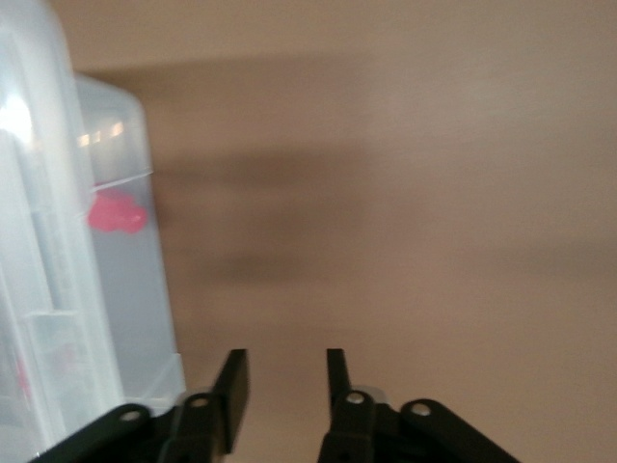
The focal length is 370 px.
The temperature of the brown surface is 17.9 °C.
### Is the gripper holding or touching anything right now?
Nothing visible between its fingers

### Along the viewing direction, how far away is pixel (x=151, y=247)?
Depth: 356mm.

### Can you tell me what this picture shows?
A blurry close view of a translucent plastic container with a pinkish-red spot on the left, beside a plain brown surface, with two black gripper fingers at the bottom.

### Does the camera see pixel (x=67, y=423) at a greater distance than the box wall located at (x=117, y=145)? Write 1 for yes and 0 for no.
0

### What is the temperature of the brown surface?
17.9 °C

